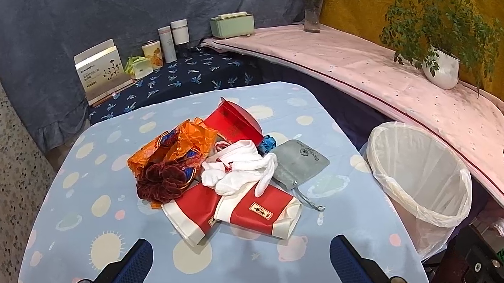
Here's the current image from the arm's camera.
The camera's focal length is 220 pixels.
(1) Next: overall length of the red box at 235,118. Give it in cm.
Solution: 9.1 centimetres, roughly.
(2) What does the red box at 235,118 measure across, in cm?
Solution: I'd put it at 5.6 centimetres.
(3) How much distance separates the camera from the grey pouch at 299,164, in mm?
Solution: 327 millimetres from the camera.
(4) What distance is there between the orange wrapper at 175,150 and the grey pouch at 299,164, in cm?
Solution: Estimated: 19.5 centimetres.
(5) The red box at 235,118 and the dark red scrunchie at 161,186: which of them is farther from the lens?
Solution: The red box is farther.
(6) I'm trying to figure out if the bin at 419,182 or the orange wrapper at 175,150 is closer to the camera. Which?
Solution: The orange wrapper is closest.
